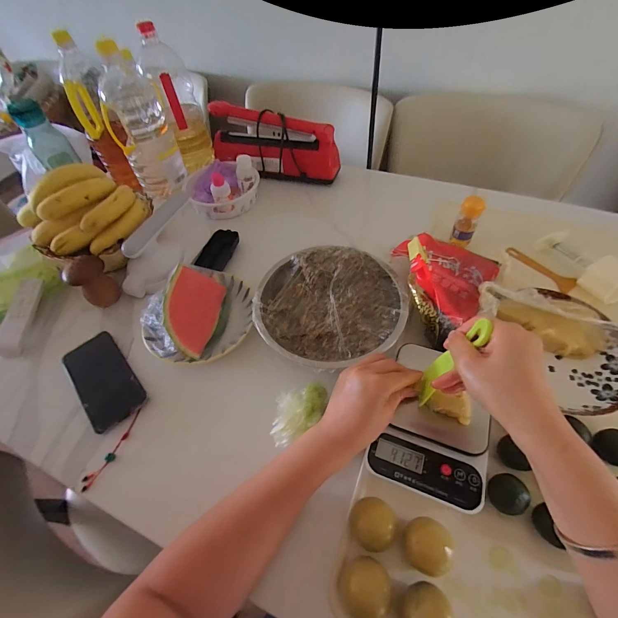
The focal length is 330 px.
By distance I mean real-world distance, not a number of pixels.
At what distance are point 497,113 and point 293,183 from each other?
1.681 ft

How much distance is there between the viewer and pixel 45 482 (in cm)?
65.4

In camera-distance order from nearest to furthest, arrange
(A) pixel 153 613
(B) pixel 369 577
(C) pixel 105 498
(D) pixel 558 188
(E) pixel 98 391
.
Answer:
(A) pixel 153 613 < (B) pixel 369 577 < (C) pixel 105 498 < (E) pixel 98 391 < (D) pixel 558 188

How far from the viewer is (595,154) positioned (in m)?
0.730

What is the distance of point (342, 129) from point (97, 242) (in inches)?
24.40

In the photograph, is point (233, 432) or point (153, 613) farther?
point (233, 432)

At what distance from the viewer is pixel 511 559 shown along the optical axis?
335mm

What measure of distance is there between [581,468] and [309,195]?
631 mm

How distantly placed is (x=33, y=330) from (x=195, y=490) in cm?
37.2

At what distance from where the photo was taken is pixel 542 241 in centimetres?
57.5

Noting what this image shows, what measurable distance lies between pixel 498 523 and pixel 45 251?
2.447 feet

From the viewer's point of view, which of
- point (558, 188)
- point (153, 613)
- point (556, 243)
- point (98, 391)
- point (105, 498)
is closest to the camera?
point (153, 613)

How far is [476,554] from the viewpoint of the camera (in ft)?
1.120

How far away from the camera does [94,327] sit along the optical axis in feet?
1.775

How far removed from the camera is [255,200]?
2.303 ft

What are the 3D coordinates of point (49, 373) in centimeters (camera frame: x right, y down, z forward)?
(-38.4, 9.5, 48.1)

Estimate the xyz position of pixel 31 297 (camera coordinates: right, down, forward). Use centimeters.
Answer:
(-45.4, -1.9, 53.3)

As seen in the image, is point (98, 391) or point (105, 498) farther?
point (98, 391)

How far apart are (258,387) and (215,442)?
0.097 metres

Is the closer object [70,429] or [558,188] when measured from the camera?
[70,429]

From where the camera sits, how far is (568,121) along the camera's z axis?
707 mm

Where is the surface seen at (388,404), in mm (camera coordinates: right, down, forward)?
(87, 105, 357)

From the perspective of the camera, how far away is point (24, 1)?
1.037 m
